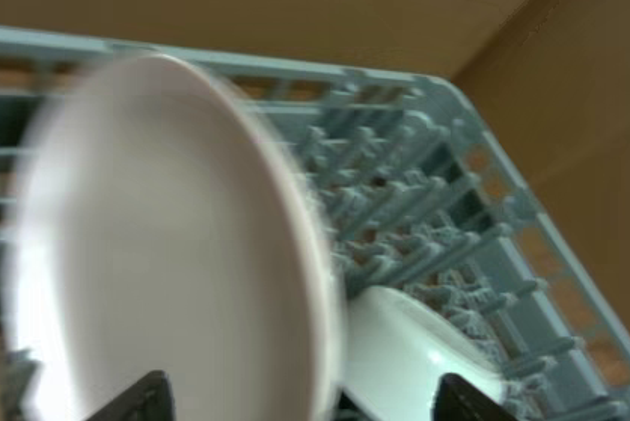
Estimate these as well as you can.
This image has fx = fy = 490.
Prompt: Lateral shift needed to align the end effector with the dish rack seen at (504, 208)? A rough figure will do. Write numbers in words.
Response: nineteen centimetres to the right

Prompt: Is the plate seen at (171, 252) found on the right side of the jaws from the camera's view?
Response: no

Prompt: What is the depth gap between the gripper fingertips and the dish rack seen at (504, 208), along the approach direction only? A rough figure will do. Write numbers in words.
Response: thirty-six centimetres

